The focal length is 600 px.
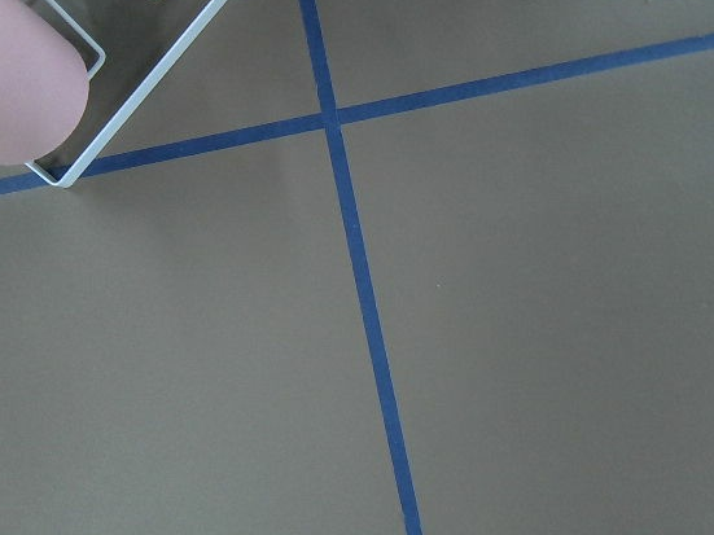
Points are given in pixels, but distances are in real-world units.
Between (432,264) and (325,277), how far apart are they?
67mm

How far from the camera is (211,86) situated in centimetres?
37.2

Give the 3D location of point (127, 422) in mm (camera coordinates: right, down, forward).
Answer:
(-143, 97, 378)

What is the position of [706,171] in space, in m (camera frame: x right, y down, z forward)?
(0.217, -0.060, 0.374)

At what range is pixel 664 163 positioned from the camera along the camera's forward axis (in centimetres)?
37.4

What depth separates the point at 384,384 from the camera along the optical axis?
0.378 metres

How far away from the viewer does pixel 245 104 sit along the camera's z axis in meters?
0.372

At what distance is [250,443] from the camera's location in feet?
1.241

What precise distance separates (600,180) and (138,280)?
0.965 ft

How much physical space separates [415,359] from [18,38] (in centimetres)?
27.2

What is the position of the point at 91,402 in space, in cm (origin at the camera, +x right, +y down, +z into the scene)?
(-16.6, 8.4, 37.7)

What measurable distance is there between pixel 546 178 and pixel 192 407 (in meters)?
0.263

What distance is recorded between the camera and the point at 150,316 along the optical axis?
37.6 centimetres

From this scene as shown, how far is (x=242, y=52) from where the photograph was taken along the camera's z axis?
1.218 feet

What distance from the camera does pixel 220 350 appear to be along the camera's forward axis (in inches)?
14.83

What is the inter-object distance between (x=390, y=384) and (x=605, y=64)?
0.239 m

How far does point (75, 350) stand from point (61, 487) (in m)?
0.087

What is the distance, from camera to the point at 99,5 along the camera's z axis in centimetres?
36.9
